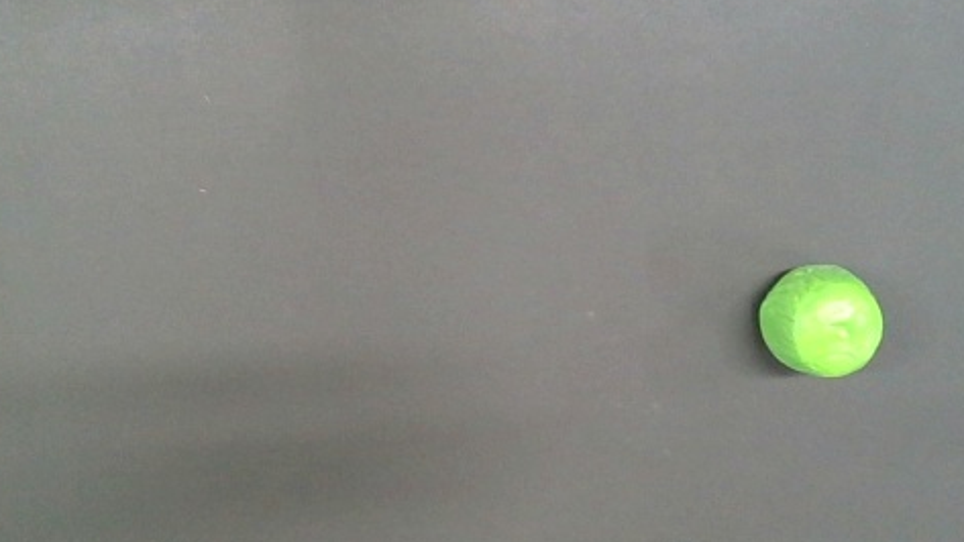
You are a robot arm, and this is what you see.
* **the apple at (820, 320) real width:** 7.9 centimeters
